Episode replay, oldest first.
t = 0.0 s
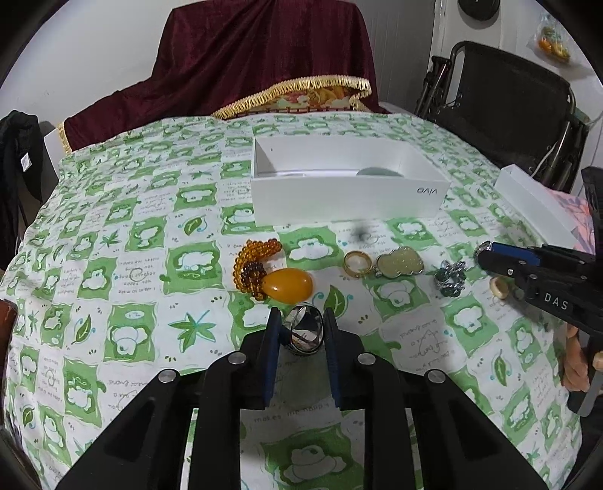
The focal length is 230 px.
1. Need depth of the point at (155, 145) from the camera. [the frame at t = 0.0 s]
approximately 325 millimeters
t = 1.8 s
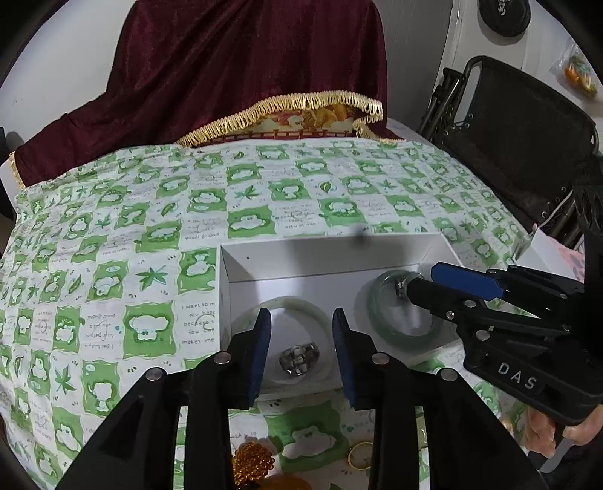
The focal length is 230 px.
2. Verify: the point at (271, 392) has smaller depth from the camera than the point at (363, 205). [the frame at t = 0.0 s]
yes
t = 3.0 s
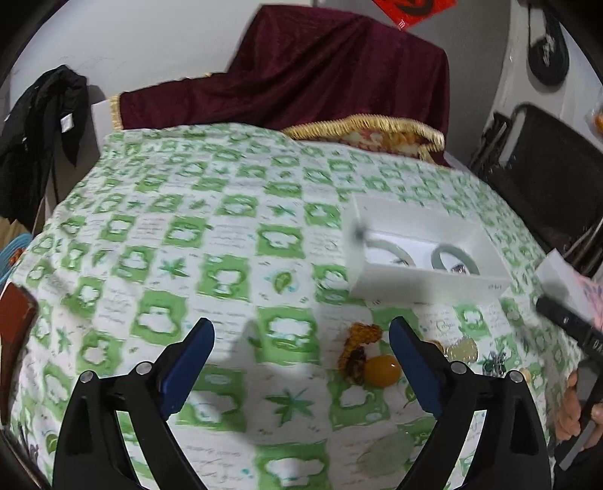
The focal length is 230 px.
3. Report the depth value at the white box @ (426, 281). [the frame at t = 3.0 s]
approximately 170 millimeters
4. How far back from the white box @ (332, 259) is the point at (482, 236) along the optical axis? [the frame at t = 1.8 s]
approximately 84 millimeters
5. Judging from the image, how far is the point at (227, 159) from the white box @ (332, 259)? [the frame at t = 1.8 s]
approximately 224 millimeters
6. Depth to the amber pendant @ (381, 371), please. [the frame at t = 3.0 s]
approximately 135 millimeters
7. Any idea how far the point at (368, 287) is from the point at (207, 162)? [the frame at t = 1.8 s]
approximately 269 millimeters
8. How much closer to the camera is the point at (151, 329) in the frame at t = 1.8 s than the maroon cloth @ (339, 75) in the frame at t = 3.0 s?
199 millimeters
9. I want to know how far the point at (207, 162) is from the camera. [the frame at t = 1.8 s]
approximately 291 millimeters
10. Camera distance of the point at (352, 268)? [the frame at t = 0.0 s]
approximately 165 millimeters
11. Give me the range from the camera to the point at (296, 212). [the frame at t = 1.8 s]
approximately 235 millimeters
